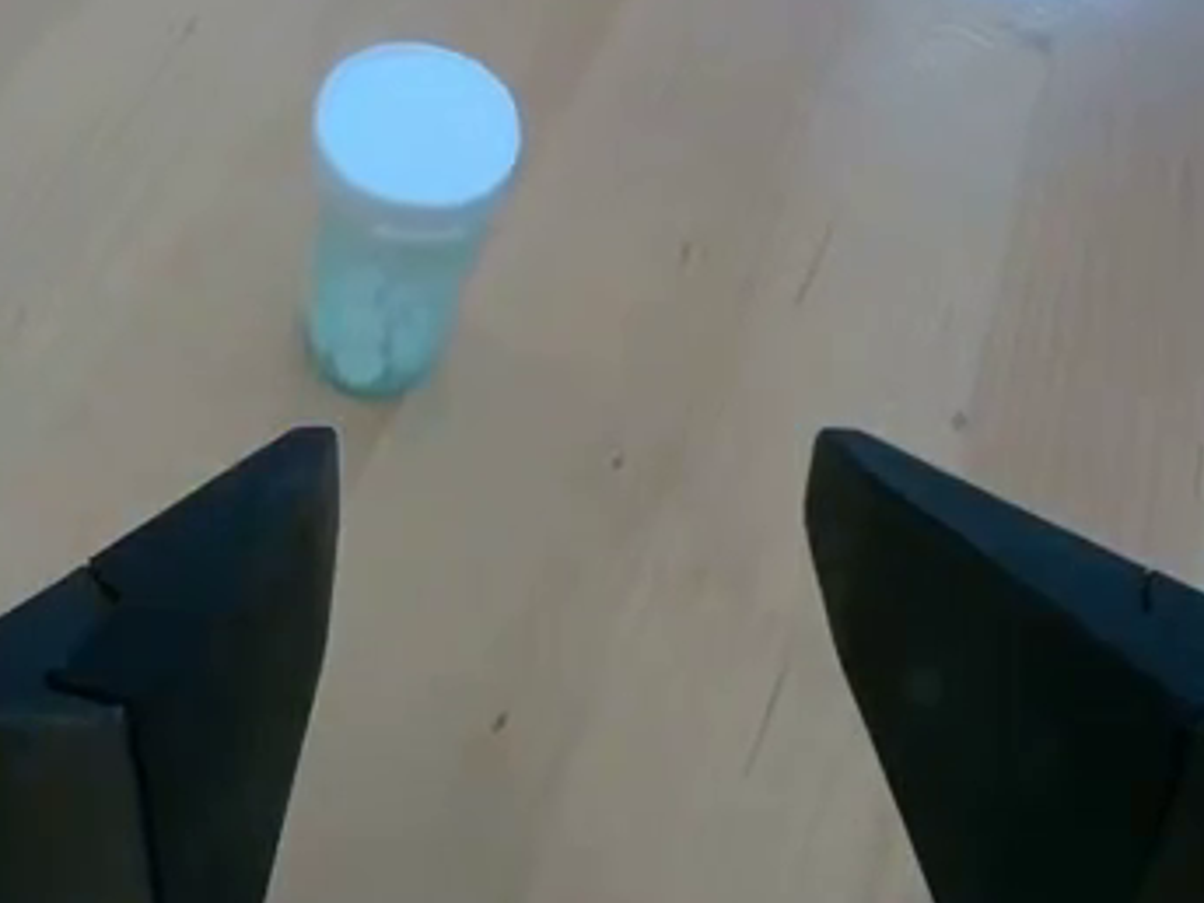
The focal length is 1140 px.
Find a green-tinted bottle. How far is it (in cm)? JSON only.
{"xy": [400, 215], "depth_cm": 13.9}
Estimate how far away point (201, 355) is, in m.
0.189
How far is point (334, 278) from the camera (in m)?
0.164
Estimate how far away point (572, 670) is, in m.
0.174
